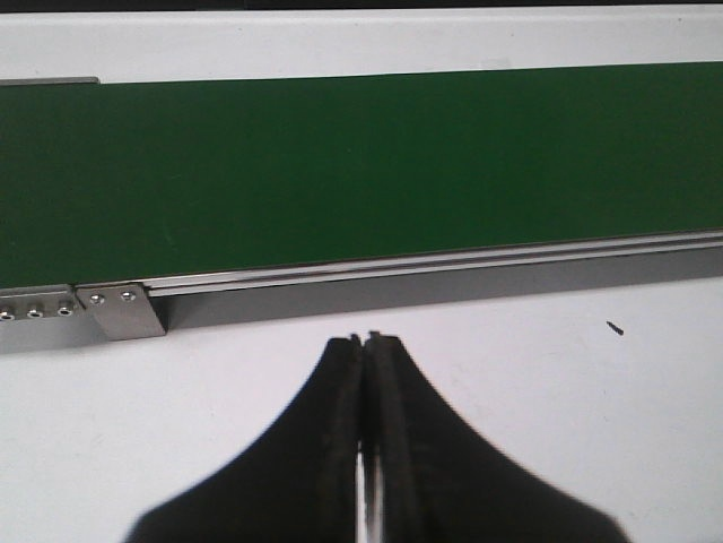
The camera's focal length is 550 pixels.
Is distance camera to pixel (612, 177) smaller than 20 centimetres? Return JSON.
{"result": false}

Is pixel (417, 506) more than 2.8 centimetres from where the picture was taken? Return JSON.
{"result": true}

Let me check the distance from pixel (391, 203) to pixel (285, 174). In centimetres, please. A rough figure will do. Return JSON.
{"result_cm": 7}

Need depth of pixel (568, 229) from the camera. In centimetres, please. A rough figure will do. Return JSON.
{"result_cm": 34}

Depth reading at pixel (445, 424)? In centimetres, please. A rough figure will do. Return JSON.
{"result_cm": 8}

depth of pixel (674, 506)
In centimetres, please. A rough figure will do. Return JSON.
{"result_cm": 33}

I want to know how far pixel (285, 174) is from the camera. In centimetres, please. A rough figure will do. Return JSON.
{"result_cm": 34}

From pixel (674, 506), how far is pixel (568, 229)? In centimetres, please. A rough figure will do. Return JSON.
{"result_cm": 17}

